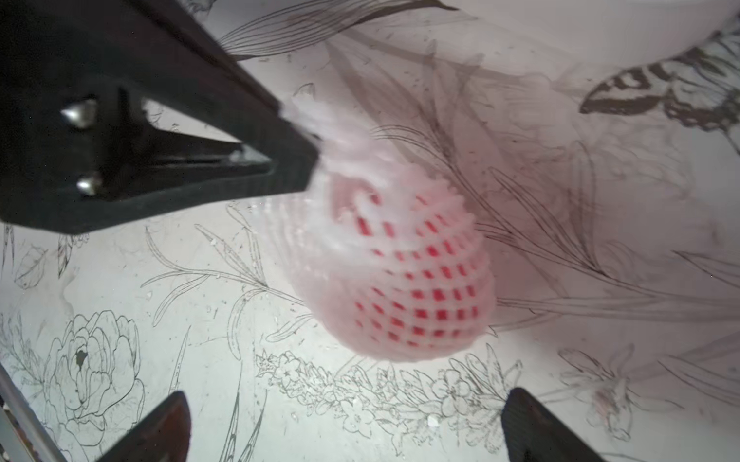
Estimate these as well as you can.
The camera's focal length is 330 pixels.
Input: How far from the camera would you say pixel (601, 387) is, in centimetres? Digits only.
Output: 16
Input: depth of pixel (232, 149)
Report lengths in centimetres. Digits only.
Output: 11
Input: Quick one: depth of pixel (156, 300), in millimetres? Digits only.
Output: 254
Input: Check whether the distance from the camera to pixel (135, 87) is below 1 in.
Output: Nope.
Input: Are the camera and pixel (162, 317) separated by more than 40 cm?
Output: Nope.
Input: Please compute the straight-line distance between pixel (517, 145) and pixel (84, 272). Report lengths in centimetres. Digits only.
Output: 37
